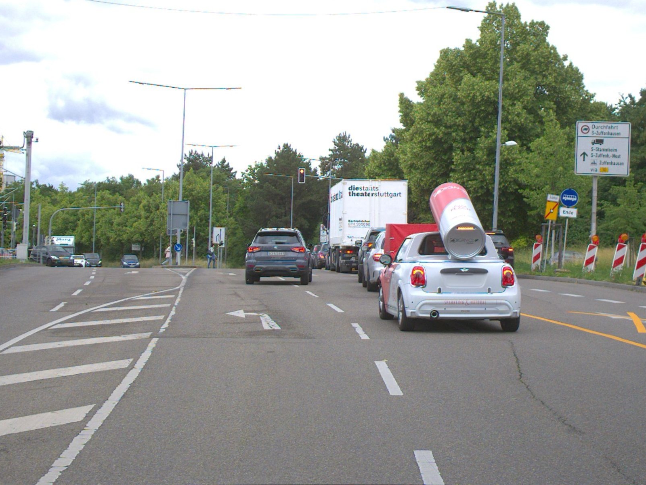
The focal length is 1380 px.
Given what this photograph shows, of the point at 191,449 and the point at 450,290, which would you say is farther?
the point at 450,290

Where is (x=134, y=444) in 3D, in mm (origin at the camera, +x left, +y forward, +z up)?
(1276, 9363, -1357)

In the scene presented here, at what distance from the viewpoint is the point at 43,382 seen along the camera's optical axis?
12.6 meters

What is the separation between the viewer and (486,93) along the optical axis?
62.2 meters

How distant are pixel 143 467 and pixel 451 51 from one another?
58.9 metres

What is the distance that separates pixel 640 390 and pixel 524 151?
159 feet

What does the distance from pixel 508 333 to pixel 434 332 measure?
1.04 metres

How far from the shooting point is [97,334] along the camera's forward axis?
1803cm

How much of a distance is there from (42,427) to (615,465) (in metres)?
4.04

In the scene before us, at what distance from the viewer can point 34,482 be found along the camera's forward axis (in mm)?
7978

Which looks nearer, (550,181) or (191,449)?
(191,449)

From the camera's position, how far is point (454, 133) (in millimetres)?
62662

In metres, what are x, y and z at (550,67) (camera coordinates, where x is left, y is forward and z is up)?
(-10.38, 63.23, 7.94)

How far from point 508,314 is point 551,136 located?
110ft

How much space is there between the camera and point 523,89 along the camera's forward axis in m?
62.5

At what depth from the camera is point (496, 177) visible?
61.6 m

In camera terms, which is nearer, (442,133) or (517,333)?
(517,333)

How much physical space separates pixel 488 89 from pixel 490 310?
44.0 m

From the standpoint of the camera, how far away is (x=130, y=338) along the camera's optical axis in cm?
1742

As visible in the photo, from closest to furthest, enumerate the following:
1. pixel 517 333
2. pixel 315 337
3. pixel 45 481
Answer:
pixel 45 481, pixel 315 337, pixel 517 333

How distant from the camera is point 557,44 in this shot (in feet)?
208

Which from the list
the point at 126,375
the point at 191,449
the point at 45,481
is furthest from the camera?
the point at 126,375

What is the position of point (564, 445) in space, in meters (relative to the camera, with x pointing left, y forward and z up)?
(-1.67, 9.59, -1.40)
